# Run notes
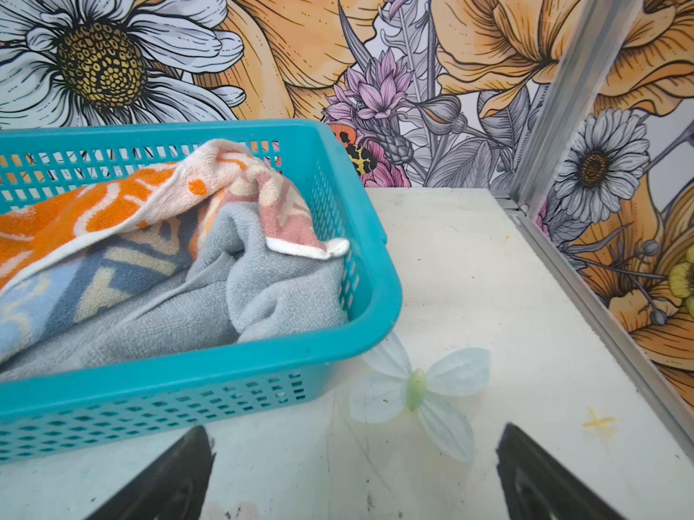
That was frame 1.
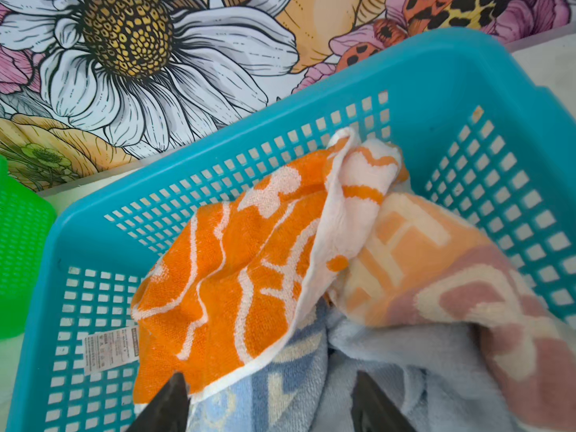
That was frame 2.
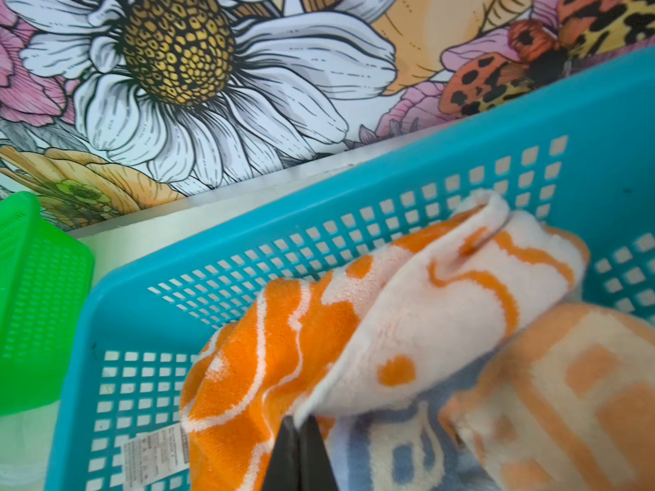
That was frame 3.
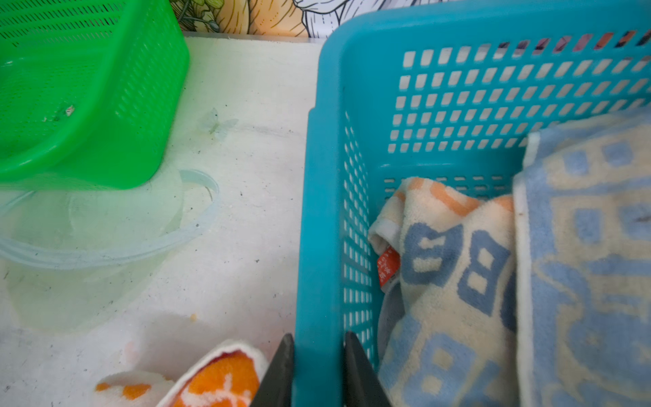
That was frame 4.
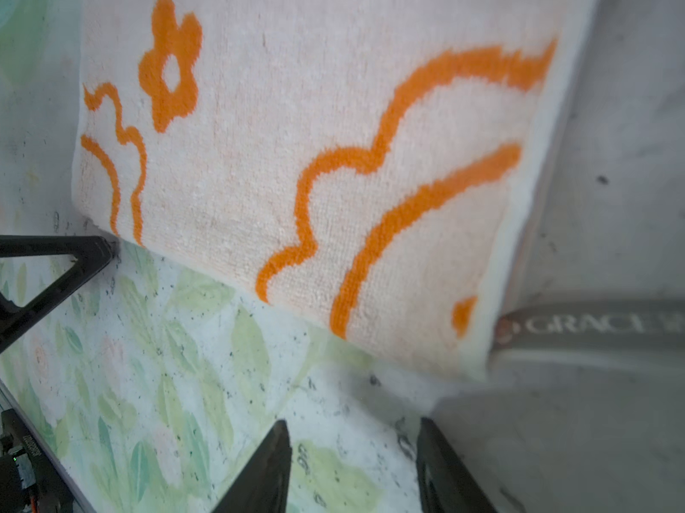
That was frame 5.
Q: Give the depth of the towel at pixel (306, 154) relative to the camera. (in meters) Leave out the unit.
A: 0.102
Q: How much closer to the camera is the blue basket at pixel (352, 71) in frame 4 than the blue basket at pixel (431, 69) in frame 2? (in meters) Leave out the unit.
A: 0.033
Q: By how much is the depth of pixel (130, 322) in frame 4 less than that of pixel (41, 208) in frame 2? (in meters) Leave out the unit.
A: 0.178
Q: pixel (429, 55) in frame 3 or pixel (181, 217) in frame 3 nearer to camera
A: pixel (429, 55) in frame 3
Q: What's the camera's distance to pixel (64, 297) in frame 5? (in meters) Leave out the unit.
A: 0.178
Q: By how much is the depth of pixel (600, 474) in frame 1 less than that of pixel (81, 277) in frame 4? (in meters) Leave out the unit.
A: 0.055
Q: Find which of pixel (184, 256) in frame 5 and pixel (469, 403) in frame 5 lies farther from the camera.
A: pixel (184, 256) in frame 5
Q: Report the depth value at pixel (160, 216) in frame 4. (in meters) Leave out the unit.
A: 0.232
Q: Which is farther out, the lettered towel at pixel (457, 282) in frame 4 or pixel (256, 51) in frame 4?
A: pixel (256, 51) in frame 4
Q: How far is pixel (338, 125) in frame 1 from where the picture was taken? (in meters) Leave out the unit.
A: 0.408
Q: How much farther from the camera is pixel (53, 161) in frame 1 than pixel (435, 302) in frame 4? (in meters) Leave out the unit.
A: 0.147
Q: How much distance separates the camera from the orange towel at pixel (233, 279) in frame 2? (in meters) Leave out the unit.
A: 0.158
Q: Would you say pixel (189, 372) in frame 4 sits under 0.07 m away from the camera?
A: no
